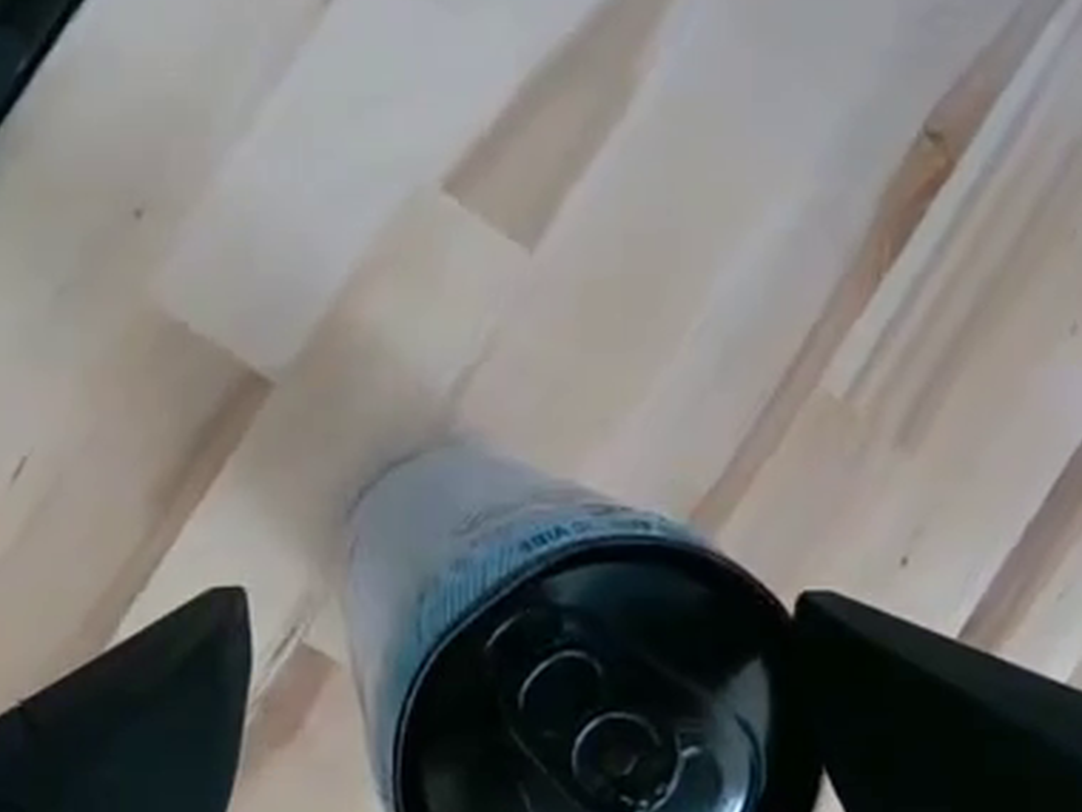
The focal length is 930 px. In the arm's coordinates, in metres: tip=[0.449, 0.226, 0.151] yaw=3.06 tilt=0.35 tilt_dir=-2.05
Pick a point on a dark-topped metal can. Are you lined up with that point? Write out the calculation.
Dark-topped metal can: at (593, 756)
Spot straight below the gripper: (549, 624)
Error right in the image ≈ 0.004 m
Error up in the image ≈ -0.014 m
Image right, in the arm's axes = (cos(yaw), sin(yaw)) = (cos(3.06), sin(3.06)) = (-0.997, 0.082)
Image up, in the arm's axes = (-sin(yaw), cos(yaw)) = (-0.082, -0.997)
Move = error right × image right + error up × image up = 0.004 × (-0.997, 0.082) + (-0.014) × (-0.082, -0.997) = (-0.003, 0.014) m
New position = tip + move = (0.449, 0.226) + (-0.003, 0.014) = (0.446, 0.240) m
Length of the move = √((-0.003)² + 0.014²) = 0.014 m
Lined up (within 0.02 m)? 0.014 < 0.02, so yes
